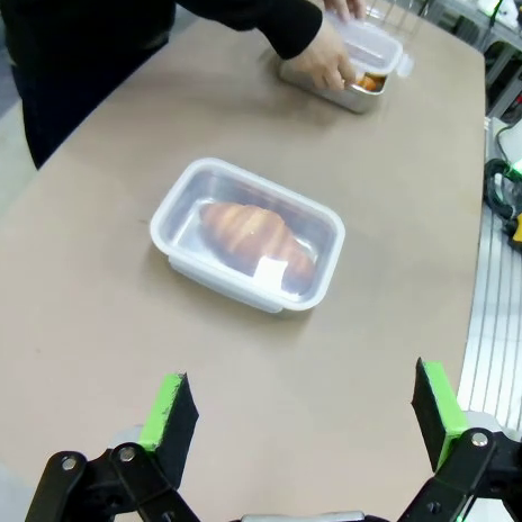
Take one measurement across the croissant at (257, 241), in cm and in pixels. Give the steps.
True size ≈ 14.4 cm
Opposite edges: (200, 217), (314, 265)
Size in pixels = √((314 - 200)² + (265 - 217)²) = 124 px
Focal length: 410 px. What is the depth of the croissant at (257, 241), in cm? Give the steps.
Distance = focal length · true size / size in pixels = 410 · 14.4 / 124 = 47.6 cm
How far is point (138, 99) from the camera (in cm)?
54.4
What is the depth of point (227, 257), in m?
0.442
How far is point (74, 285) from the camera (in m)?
0.401
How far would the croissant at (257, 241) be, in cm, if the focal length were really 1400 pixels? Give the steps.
Distance = focal length · true size / size in pixels = 1400 · 14.4 / 124 = 162.6 cm
